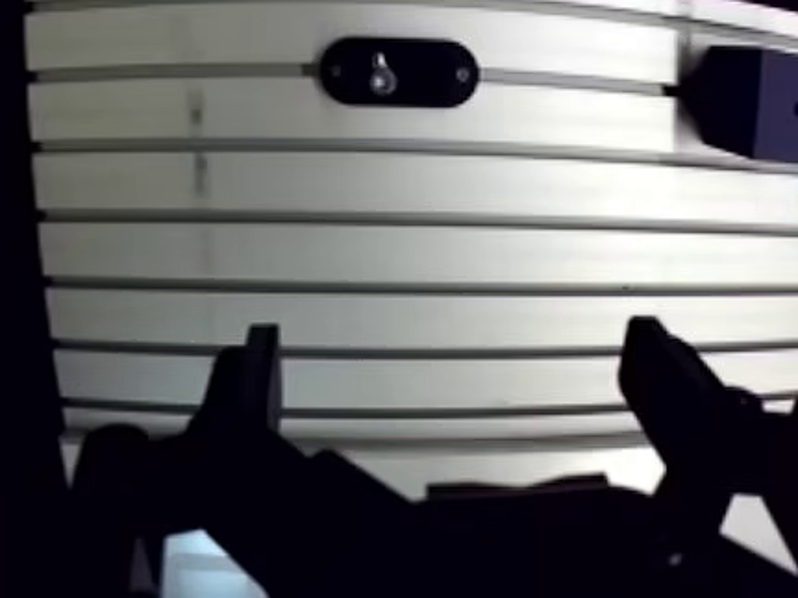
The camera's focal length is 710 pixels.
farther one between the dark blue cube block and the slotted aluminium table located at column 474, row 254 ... The slotted aluminium table
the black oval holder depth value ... 44.8 centimeters
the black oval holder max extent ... 10.8 centimeters
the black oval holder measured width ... 4.6 centimeters
